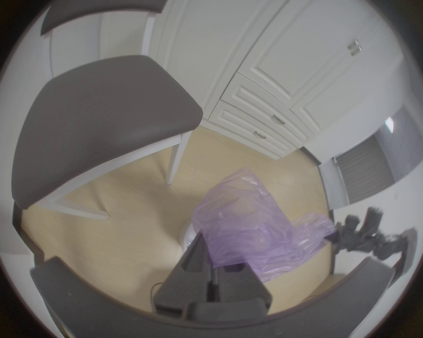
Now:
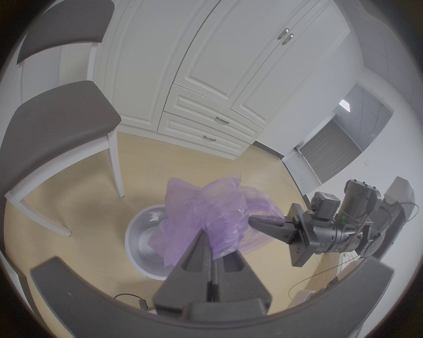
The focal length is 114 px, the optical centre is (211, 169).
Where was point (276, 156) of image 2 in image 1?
[314, 162]
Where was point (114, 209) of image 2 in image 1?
[159, 196]
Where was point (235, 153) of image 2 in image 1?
[280, 153]
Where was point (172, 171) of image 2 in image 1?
[219, 164]
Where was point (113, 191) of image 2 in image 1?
[159, 177]
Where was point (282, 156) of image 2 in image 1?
[319, 163]
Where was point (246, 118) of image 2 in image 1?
[302, 121]
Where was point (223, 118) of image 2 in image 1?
[280, 117]
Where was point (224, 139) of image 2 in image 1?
[274, 138]
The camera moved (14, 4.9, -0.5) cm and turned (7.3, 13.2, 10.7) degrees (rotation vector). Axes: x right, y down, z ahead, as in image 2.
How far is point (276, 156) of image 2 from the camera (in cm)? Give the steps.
Same point in image 1: (314, 162)
Lens distortion: too large to triangulate
Depth by eye ≈ 220.4 cm
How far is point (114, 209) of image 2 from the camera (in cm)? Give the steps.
Same point in image 1: (159, 196)
Lens distortion: too large to triangulate
Depth by eye ≈ 42.4 cm
